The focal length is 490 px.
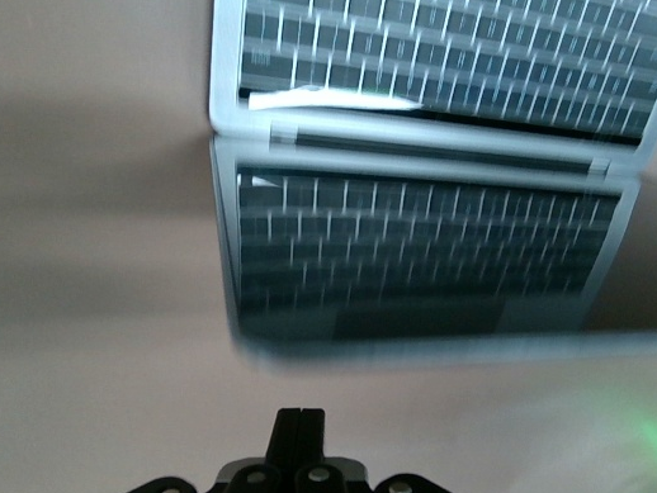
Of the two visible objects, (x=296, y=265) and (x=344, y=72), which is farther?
(x=296, y=265)

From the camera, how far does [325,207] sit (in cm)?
30.5

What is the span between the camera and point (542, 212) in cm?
35.0

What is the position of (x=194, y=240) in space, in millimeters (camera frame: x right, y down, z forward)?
(-80, -4, 296)

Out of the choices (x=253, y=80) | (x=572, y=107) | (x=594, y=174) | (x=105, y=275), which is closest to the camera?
(x=253, y=80)

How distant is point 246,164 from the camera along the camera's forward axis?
0.280m

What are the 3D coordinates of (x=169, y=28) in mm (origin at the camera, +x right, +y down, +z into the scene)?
(-79, -108, 244)

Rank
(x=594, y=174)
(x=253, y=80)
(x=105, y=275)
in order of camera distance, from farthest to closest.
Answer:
(x=594, y=174), (x=105, y=275), (x=253, y=80)

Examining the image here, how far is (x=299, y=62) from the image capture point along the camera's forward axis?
263 mm

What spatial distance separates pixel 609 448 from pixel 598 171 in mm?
335

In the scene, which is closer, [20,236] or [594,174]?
[20,236]

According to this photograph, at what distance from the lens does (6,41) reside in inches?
9.04

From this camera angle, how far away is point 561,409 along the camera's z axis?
46.4cm

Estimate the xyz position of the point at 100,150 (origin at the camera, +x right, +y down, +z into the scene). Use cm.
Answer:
(-12.1, -5.1, 26.1)

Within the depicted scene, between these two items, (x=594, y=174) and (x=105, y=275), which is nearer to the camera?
(x=105, y=275)

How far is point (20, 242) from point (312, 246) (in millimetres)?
166

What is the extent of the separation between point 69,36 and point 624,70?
12.80 inches

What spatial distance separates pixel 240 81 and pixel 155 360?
0.189 m

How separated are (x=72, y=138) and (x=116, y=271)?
0.264 feet

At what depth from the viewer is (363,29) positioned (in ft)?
0.864

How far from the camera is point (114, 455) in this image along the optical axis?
13.94 inches

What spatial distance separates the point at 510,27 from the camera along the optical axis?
283 mm

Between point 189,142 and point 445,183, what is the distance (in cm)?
16.1
